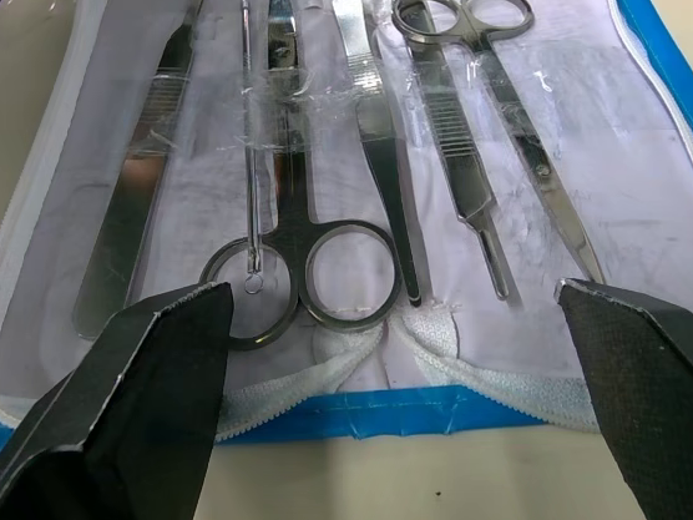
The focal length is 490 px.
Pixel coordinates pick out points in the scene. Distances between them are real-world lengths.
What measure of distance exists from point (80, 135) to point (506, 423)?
0.129 m

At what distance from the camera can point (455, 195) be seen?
115mm

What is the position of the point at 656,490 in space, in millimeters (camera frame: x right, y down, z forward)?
(45, 34, 71)

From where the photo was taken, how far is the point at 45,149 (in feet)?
0.431

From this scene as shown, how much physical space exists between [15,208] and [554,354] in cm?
12.9

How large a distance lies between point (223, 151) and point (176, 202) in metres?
0.019

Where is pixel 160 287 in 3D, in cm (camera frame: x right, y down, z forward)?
(-4.1, 0.6, 10.7)

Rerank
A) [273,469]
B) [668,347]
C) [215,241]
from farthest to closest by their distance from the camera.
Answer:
[215,241] > [273,469] > [668,347]

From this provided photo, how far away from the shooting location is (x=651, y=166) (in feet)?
0.381

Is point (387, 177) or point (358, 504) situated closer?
point (358, 504)

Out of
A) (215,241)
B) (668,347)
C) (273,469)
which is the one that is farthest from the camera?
(215,241)

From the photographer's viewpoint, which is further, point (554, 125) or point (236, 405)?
point (554, 125)

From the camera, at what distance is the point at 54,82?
148mm

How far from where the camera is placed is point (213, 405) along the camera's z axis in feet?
0.293

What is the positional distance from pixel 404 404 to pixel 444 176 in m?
0.055

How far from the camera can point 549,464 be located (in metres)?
0.085

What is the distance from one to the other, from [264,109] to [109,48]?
61 mm

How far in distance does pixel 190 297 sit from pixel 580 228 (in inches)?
3.29

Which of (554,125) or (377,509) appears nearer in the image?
(377,509)

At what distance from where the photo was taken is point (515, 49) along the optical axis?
14.4 centimetres

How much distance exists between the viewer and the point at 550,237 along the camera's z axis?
0.109 m

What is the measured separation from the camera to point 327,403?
9.4 cm

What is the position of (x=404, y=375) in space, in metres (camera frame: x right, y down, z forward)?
(0.011, 0.022, 0.094)
